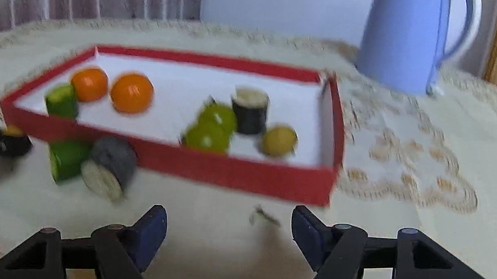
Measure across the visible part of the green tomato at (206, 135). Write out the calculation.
True size ≈ 3.4 cm
Edges: (185, 132), (229, 140)
Size in pixels = √((229 − 185)² + (140 − 132)²) = 45 px
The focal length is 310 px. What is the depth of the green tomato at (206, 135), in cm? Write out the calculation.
Depth = focal length × true size / size in pixels = 310 × 3.4 / 45 = 23.4 cm
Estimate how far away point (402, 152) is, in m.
0.28
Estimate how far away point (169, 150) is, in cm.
21.0
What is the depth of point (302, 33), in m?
1.16
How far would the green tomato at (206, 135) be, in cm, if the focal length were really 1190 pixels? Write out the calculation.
Depth = focal length × true size / size in pixels = 1190 × 3.4 / 45 = 89.9 cm
